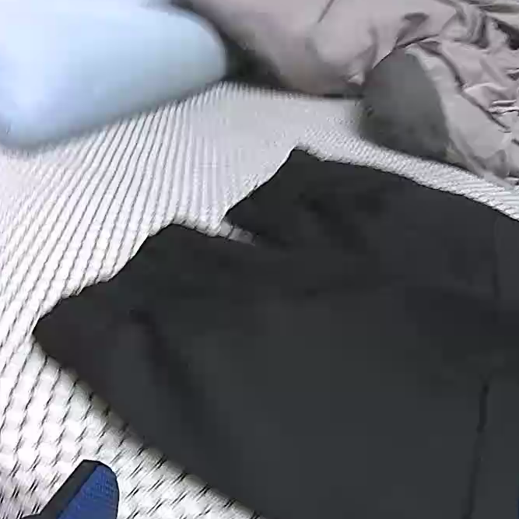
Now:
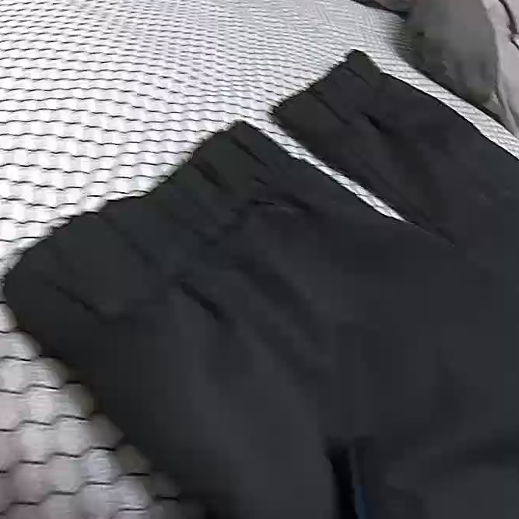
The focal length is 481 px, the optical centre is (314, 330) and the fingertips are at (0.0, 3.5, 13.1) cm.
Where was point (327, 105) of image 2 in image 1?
[271, 200]
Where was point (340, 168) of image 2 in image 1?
[279, 245]
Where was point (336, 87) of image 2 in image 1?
[279, 183]
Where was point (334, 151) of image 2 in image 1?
[274, 234]
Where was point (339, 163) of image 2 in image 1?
[279, 242]
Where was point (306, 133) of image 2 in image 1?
[257, 226]
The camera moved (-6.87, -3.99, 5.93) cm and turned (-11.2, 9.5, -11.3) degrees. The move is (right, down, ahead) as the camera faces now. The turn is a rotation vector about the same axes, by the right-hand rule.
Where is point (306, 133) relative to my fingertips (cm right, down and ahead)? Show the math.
In image 1: (257, 226)
Lens distortion: significant, but it mostly cancels in the depth
With the camera's turn undone = (257, 226) rotated by (11.2, -9.5, 11.3) degrees = (201, 98)
Shift in x = 201 - 306 = -105 px
Pixels from centre = 201 - 314 = -113 px
Depth = (focal length * move right - pixels from centre * move ahead) / shift = (481 * (-6.87) - (-113) * 5.93) / (-105) = (-3304.47 - (-670.09)) / (-105) = -2634.38 / (-105) = 25.1 cm
Right of the camera: about -0.4 cm
Down from the camera: about -10.9 cm
Offset = (right, down, depth) - fingertips = (-0.4, -10.9, 25.1) - (0.0, 3.5, 13.1) = (-0.4, -14.4, 12.0) cm
If I closed now, would that point be between the fingertips? no
